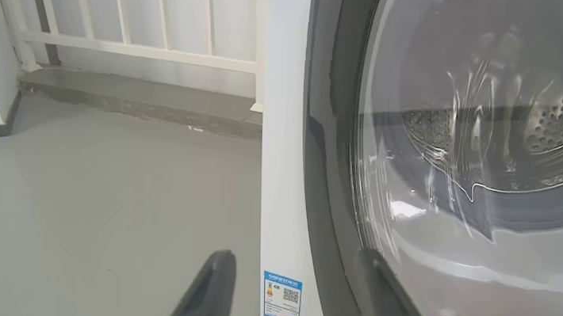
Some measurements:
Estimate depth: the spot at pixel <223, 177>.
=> 1.283 m
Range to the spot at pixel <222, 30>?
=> 1.443 m
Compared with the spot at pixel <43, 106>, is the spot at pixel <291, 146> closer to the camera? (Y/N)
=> Y
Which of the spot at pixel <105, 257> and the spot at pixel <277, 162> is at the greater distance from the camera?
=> the spot at pixel <105, 257>
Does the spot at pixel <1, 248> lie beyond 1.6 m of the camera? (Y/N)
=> N
